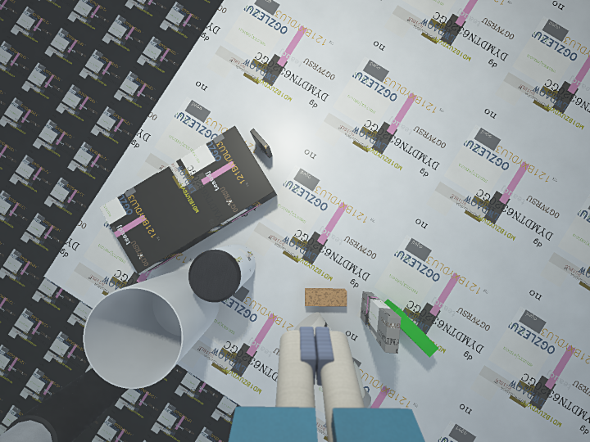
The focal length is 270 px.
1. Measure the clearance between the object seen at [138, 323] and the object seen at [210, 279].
1.6 cm.
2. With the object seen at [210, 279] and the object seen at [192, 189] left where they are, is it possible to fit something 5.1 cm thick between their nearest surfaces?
No.
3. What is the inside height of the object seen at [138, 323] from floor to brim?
14.2 cm.
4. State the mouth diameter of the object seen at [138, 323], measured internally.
11.2 cm.
